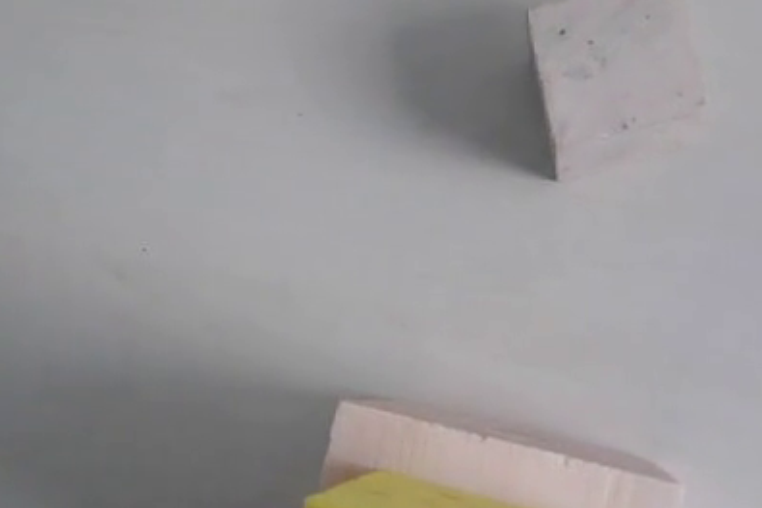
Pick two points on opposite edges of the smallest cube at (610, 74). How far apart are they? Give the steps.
Actual size ~ 3.9 cm
Endpoints: (543, 94), (693, 51)
Apparent size = sqrt((693 - 543)**2 + (94 - 51)**2) = 156 px
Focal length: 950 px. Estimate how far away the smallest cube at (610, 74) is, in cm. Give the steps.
Distance from the camera = focal length * actual size / apparent size = 950 * 3.9 / 156 = 23.8 cm
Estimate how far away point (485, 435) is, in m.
0.22
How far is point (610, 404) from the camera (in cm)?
28.7
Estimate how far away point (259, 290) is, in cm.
30.6
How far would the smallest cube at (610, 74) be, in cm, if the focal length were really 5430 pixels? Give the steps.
Distance from the camera = focal length * actual size / apparent size = 5430 * 3.9 / 156 = 135.8 cm
